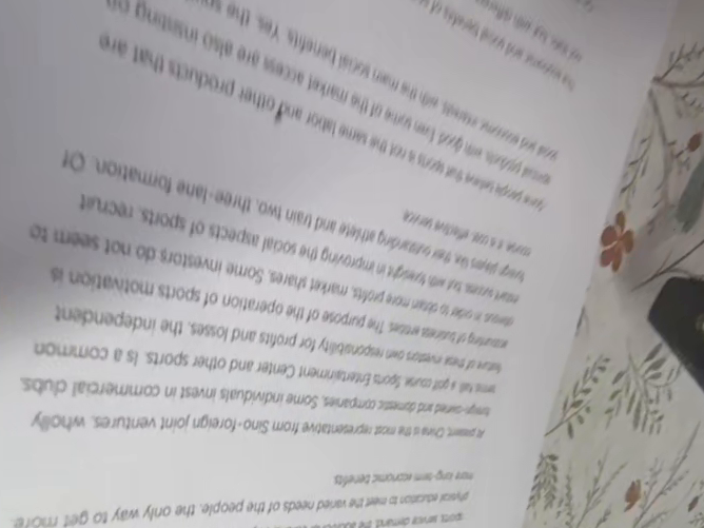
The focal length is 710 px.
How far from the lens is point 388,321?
0.184m

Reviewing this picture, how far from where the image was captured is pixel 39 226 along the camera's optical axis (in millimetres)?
122

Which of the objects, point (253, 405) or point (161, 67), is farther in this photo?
point (253, 405)

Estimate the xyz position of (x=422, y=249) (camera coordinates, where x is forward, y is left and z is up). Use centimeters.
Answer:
(18.9, -1.6, 0.2)

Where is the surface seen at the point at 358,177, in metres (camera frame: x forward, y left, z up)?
(0.171, 0.000, 0.018)

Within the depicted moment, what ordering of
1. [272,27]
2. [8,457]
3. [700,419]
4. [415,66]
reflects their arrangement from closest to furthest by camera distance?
[8,457] → [272,27] → [415,66] → [700,419]

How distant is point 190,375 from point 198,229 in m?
0.029

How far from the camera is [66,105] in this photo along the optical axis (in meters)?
0.124

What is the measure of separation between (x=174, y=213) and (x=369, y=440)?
8.1 centimetres

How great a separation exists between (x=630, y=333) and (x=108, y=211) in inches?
7.98

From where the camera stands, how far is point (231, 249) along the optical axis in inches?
5.90

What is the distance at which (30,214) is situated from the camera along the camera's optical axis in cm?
12.1

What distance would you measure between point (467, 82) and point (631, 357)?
133 mm

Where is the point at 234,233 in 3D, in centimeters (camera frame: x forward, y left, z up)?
(15.0, 2.6, 0.5)

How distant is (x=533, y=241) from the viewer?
0.725 feet

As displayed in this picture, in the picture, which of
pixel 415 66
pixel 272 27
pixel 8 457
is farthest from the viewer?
pixel 415 66

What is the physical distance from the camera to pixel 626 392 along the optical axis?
0.276 meters

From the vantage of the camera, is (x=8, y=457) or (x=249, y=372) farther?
(x=249, y=372)

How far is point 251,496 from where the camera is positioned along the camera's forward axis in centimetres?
16.2

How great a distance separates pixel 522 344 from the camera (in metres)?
0.225

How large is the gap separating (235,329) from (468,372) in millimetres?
83
